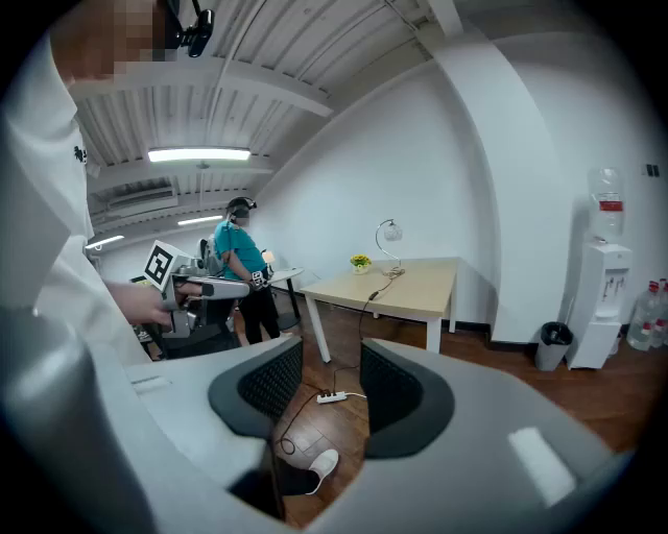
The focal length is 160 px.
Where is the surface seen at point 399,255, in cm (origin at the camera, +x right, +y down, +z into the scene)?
(65.3, -7.2, 151.5)

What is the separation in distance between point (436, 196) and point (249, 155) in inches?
115.21

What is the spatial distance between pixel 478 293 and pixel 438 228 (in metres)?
0.67

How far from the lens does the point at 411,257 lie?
1433mm

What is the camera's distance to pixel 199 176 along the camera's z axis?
2.25 metres

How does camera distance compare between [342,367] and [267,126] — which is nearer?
[342,367]

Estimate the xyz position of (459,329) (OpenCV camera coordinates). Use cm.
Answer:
(118.5, 63.4, 118.9)

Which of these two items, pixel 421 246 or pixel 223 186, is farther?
pixel 223 186

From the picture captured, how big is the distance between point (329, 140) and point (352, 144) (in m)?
0.39

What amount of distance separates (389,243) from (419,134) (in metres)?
1.08

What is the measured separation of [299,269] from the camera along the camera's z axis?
2227mm

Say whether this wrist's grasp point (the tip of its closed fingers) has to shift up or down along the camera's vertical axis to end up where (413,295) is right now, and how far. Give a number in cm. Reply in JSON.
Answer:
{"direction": "down", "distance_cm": 10.4}

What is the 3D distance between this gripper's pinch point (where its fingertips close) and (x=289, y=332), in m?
2.02

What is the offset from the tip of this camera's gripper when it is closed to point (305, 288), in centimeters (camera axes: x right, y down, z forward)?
(-21.4, 14.7, 106.6)

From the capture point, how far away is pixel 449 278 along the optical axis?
75.4 cm

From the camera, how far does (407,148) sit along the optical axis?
3.866 ft

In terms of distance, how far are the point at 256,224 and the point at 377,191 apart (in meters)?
3.31

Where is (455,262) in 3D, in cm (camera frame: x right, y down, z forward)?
(91.0, 0.2, 101.1)

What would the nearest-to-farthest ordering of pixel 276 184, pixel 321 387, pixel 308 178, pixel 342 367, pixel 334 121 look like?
pixel 321 387 → pixel 342 367 → pixel 334 121 → pixel 308 178 → pixel 276 184

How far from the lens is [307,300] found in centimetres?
116.8

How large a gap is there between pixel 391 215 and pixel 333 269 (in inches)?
43.32

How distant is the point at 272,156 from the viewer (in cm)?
249.1

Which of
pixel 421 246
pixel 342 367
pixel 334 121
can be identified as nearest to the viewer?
pixel 342 367

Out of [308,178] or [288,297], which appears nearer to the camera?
[308,178]

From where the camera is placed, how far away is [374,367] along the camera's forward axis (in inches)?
3.42

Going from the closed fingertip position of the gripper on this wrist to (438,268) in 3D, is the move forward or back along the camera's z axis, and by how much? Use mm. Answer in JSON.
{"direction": "forward", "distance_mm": 870}

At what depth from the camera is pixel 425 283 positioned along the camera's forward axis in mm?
791
